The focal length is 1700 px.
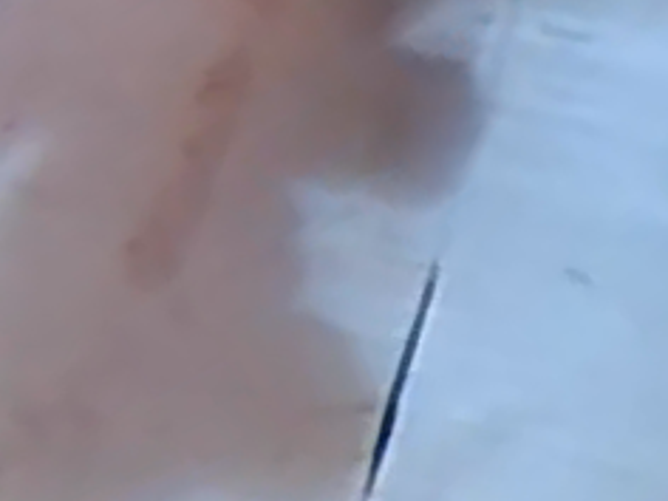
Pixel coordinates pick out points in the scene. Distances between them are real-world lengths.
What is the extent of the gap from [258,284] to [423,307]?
0.104m

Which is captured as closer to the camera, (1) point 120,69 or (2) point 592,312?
(2) point 592,312

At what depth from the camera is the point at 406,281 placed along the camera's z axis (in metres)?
1.079

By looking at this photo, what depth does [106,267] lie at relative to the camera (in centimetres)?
106.7

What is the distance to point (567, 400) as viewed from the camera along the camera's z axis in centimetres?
101.9

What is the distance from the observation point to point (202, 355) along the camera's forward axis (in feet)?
3.406

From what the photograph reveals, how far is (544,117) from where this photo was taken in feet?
3.863

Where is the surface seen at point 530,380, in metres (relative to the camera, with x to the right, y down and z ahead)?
(0.118, 0.078, 1.028)

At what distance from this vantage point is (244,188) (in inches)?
44.25

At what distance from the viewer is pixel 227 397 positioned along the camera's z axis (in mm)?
1017

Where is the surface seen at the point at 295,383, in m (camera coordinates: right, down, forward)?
(-0.023, 0.080, 1.022)

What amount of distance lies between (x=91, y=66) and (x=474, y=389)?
35.7cm

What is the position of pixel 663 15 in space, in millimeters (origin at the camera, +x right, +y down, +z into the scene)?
(233, -166, 1234)

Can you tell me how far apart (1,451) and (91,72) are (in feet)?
0.997

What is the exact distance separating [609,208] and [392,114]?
160 mm

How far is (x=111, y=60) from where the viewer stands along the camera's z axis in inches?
46.42

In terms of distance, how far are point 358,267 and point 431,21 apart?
0.737ft

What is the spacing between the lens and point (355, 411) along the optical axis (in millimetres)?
1015

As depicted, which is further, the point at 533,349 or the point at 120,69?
the point at 120,69

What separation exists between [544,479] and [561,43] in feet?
1.173
